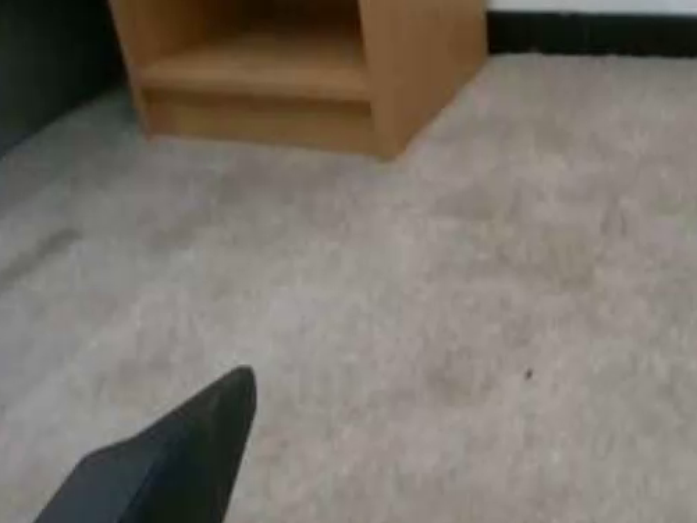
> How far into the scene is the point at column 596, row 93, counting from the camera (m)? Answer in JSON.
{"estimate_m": 0.845}
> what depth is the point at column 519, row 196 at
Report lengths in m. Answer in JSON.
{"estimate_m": 0.690}
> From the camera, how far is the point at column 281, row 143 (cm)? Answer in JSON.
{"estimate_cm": 90.1}
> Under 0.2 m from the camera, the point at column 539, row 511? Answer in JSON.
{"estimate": false}
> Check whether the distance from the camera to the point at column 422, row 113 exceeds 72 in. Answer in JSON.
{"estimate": false}
